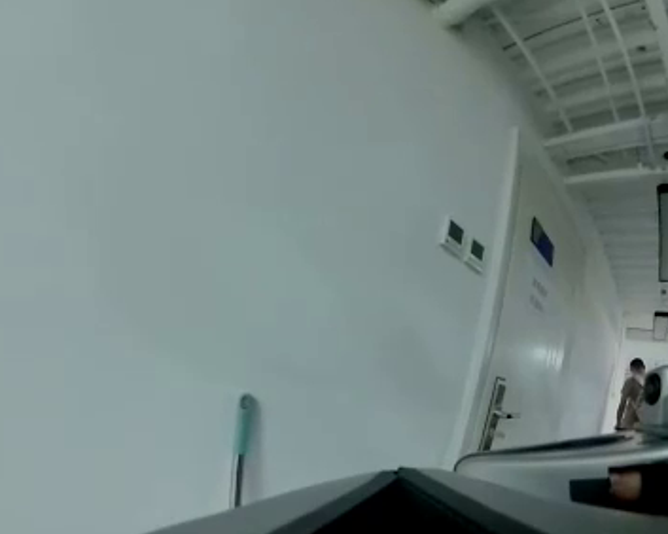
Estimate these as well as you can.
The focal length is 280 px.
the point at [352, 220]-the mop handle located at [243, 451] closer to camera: the mop handle located at [243, 451]
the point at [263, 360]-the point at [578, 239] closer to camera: the point at [263, 360]
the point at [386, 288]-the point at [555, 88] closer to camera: the point at [386, 288]
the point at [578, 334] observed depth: 137.7 centimetres
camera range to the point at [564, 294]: 122.5 centimetres
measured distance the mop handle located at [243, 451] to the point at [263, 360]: 15.6 centimetres
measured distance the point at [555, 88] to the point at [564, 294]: 110.7 centimetres
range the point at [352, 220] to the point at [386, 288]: 16.4 centimetres
